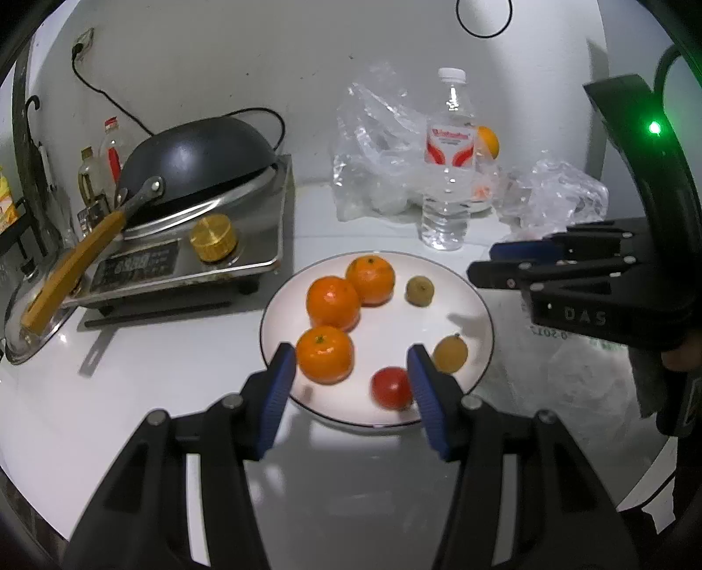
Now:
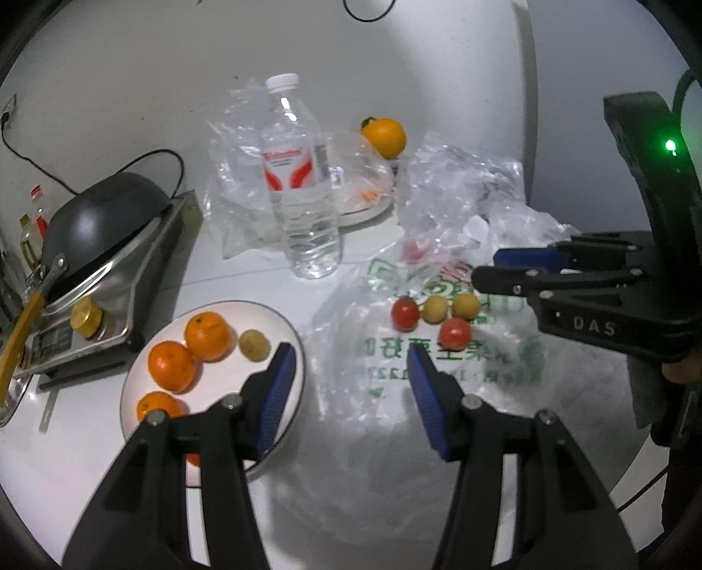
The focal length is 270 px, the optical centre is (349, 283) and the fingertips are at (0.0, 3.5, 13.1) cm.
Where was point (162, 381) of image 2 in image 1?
[324, 316]
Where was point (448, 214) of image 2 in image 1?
[558, 217]
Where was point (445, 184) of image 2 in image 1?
[559, 193]
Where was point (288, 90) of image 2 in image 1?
[457, 83]
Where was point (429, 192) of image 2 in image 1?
[546, 197]
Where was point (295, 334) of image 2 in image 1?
[469, 285]
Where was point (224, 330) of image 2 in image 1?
[393, 275]
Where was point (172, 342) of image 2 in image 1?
[337, 277]
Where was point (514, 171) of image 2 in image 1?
[604, 193]
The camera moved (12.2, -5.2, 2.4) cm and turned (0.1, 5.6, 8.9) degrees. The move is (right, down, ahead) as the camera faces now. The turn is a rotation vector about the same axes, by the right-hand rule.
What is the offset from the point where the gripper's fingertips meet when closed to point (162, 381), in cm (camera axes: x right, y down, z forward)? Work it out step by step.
Same point in image 1: (324, 316)
Lens distortion: too large to triangulate
Depth ≈ 16.9 cm
Right of the camera ≈ -15.2 cm
Down from the camera ≈ 7.9 cm
From the fingertips = (right, down, depth) − fingertips = (-15.2, 7.9, 16.9) − (0.0, 3.5, 13.1) = (-15.2, 4.4, 3.8) cm
Between the fingers? no
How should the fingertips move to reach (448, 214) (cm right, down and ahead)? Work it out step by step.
Same point in image 1: (558, 217)
Lens distortion: too large to triangulate
Depth ≈ 26.7 cm
Right of the camera ≈ 10.5 cm
Down from the camera ≈ -7.3 cm
From the fingertips = (right, down, depth) − fingertips = (10.5, -7.3, 26.7) − (0.0, 3.5, 13.1) = (10.5, -10.8, 13.6) cm
Between the fingers? no
